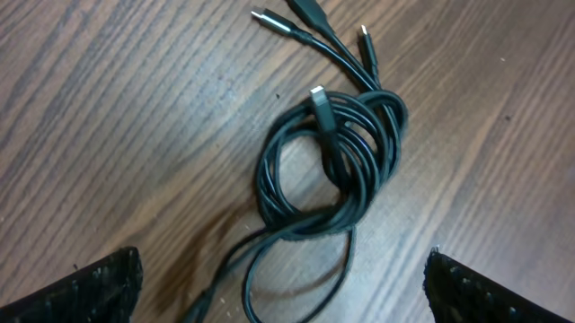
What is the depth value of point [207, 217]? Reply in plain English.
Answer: The distance between the lens and point [207, 217] is 7.8 inches.
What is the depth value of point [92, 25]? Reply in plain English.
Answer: The distance between the lens and point [92, 25] is 7.1 inches.
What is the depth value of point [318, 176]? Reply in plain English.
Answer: The distance between the lens and point [318, 176] is 8.3 inches.
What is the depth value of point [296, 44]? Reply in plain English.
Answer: The distance between the lens and point [296, 44] is 8.1 inches.
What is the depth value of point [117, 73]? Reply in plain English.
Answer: The distance between the lens and point [117, 73] is 7.3 inches.
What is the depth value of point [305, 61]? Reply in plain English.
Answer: The distance between the lens and point [305, 61] is 8.1 inches.
